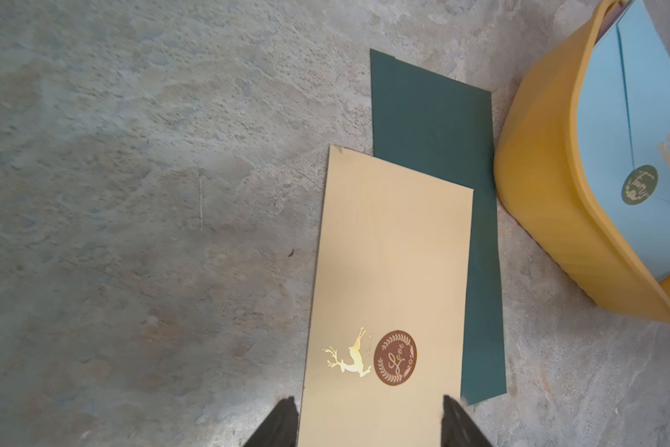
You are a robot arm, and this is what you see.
**Question:** To be centred horizontally in the shot, must the light blue envelope near 662,157 move to the right or to the left?
**Answer:** left

**Question:** which way do i move the gripper sideways to get away from the mustard-yellow storage box near 538,178?
**Answer:** left

**Question:** Where is the light blue envelope near 662,157 relative to the dark green envelope near 432,121 in the image, left or right?
**Answer:** right

